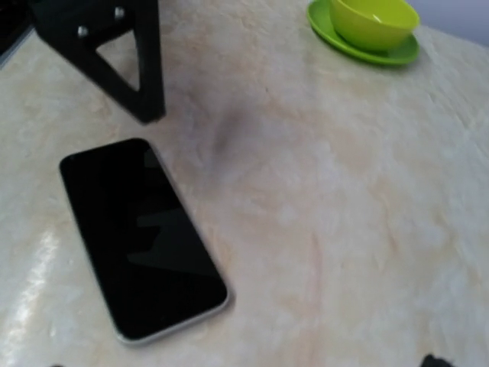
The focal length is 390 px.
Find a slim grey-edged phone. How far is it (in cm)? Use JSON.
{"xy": [160, 280], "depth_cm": 22.5}
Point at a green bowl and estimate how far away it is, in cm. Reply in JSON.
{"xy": [372, 24], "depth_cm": 39.8}
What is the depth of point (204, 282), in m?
0.229
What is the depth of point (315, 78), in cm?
39.6
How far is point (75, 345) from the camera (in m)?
0.198
